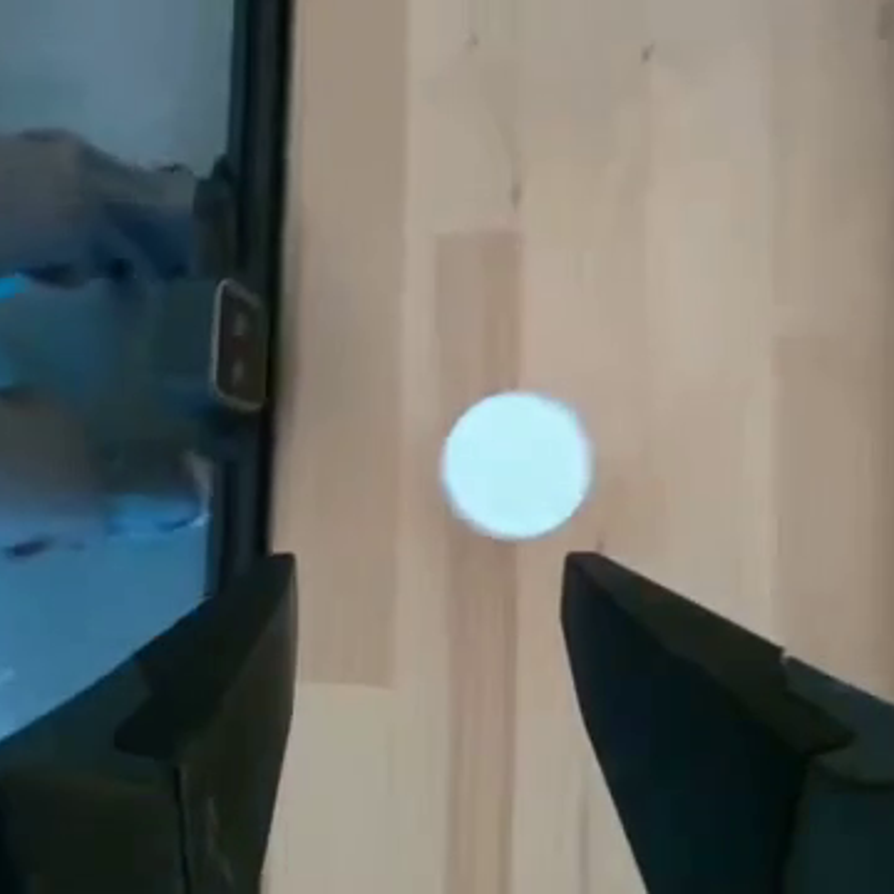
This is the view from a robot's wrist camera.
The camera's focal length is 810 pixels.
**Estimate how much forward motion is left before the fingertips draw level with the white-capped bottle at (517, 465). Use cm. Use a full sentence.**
Ignoring sideways offset, the white-capped bottle at (517, 465) is ahead of the fingertips along the approach axis by 13.4 centimeters.

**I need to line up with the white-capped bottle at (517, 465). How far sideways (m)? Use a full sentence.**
Laterally, the white-capped bottle at (517, 465) lies away from the gripper tips by 0.035 meters right.

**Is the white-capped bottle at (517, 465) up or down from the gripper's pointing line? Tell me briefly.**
It's down in the gripper's frame.

